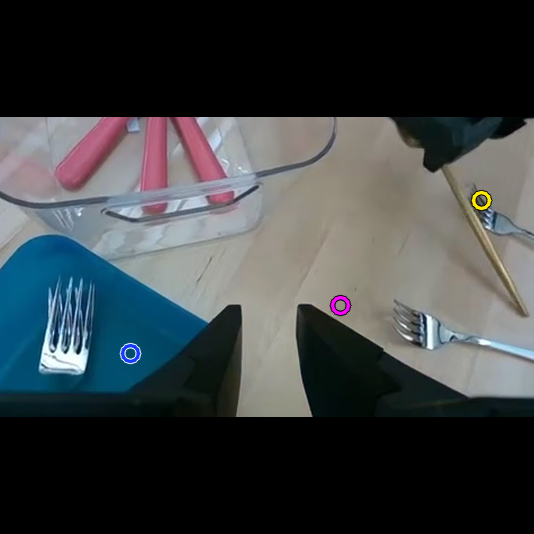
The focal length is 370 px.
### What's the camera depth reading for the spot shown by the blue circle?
22.5 cm

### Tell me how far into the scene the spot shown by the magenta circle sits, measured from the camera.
27.5 cm

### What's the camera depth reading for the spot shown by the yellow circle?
33.6 cm

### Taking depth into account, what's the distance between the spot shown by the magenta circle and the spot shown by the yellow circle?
17.2 cm

